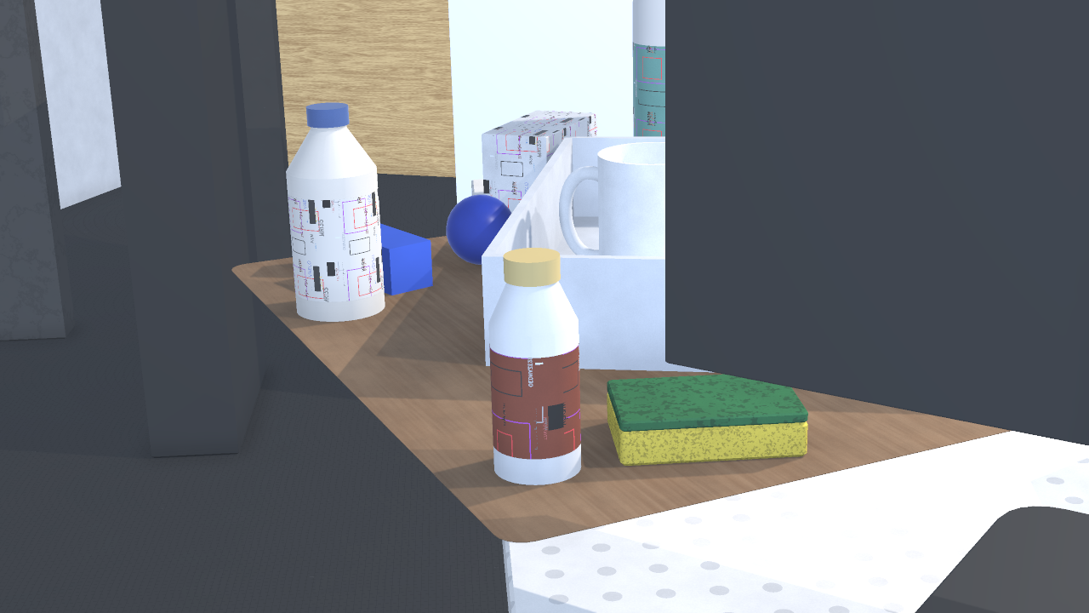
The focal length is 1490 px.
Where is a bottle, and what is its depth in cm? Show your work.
Pixel: (334, 221)
Opposite edges: (326, 103), (342, 320)
Span in pixels = sqrt((342 - 326)**2 + (320 - 103)**2) = 218 px
Actual span ~ 15.6 cm
Depth = focal length * actual span / span in pixels = 1490 * 15.6 / 218 = 106.6 cm
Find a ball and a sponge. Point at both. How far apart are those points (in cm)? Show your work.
Ball: pixel (475, 226), depth ~ 118.5 cm
Sponge: pixel (704, 420), depth ~ 81.6 cm
Gap across the image ~ 19.0 cm
Depth gap = 118.5 - 81.6 = 36.9 cm
Distance = sqrt(gap across the image**2 + depth gap**2) = sqrt(19.0**2 + 36.9**2) = 41.5 cm
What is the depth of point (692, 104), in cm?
69.5
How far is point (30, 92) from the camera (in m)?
2.895
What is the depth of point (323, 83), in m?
4.463
